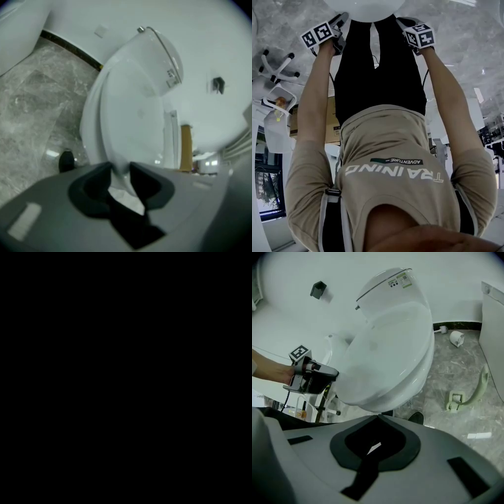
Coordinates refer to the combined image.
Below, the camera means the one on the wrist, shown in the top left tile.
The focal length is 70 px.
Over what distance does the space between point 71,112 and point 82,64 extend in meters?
0.524

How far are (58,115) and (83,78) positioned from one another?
1.282 feet

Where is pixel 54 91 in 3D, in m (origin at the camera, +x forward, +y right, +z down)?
(0.359, -0.501, -0.246)

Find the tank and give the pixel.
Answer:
[161, 54]

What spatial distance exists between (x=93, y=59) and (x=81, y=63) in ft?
0.424

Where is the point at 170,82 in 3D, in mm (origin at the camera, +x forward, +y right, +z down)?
(382, 273, -263)

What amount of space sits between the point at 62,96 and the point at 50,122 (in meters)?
0.207

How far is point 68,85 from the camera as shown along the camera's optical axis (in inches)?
17.23

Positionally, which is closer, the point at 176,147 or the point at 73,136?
the point at 73,136

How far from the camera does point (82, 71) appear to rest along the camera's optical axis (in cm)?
52.8

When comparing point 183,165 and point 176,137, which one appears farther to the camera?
point 183,165

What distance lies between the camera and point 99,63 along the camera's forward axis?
1.910ft

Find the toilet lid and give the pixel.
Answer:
(129, 113)

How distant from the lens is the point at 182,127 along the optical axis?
1.243 metres

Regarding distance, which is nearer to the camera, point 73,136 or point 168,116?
point 73,136

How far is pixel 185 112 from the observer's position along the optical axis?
96.5cm

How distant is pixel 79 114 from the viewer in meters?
0.489

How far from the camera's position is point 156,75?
14.28 inches

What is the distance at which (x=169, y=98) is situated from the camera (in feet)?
2.723
